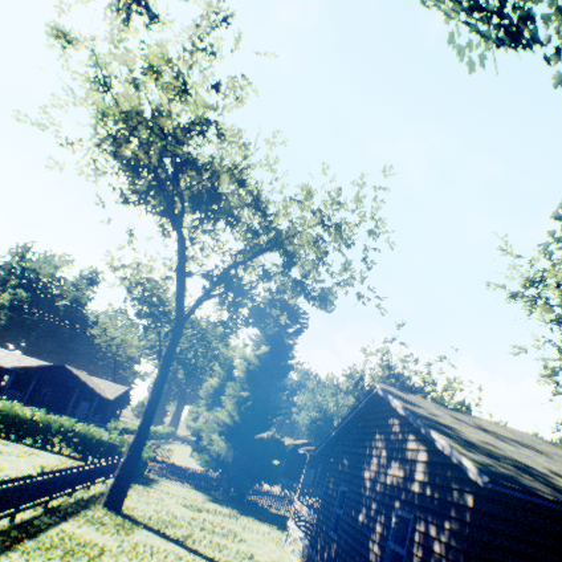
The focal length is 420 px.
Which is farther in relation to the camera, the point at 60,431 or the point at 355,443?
the point at 60,431

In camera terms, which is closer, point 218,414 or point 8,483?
point 8,483

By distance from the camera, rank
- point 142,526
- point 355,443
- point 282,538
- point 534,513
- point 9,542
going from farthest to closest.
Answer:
point 282,538, point 142,526, point 355,443, point 9,542, point 534,513

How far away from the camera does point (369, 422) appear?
1351cm

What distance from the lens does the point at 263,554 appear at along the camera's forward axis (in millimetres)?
16258

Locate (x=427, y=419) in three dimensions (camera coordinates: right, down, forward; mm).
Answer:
(3269, 3102, 8884)

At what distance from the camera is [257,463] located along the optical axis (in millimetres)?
29166

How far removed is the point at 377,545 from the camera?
377 inches

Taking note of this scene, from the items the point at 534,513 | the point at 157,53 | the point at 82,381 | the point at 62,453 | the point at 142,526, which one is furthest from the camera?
the point at 82,381

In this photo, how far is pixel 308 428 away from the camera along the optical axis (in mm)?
76653

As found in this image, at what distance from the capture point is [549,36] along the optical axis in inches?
433

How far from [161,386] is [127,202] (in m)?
8.84

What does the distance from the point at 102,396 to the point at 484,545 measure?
5909 cm

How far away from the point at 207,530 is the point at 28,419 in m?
17.2

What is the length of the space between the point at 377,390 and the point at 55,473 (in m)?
11.3

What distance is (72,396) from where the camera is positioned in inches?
2256

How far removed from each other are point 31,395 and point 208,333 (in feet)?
82.5

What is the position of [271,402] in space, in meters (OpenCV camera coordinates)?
(-0.63, 8.77, 29.59)

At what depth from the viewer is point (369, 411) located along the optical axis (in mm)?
13641

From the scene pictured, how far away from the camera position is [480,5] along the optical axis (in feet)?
31.7

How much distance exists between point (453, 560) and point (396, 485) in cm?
319

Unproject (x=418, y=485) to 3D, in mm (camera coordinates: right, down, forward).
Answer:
(3053, 4565, 8722)

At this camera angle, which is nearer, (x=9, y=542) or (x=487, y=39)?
(x=487, y=39)
